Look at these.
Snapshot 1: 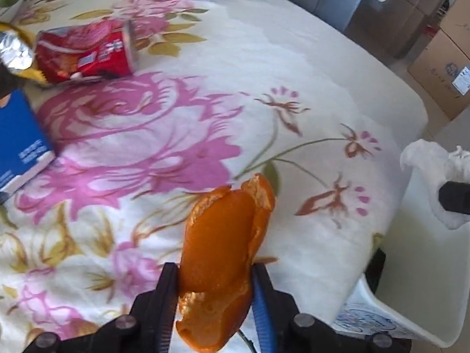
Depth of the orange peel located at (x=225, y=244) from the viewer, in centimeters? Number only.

11.1

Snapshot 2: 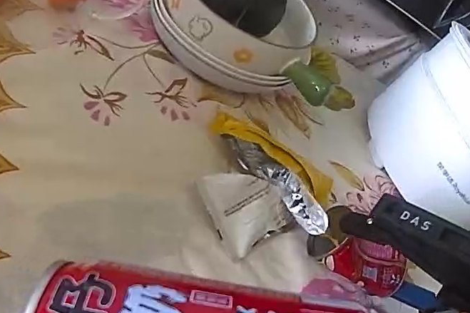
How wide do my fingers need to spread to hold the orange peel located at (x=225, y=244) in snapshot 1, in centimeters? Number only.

3.0

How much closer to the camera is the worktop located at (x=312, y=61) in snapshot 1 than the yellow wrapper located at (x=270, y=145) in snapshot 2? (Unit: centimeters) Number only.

11.3

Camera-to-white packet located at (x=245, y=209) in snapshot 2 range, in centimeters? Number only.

32.6

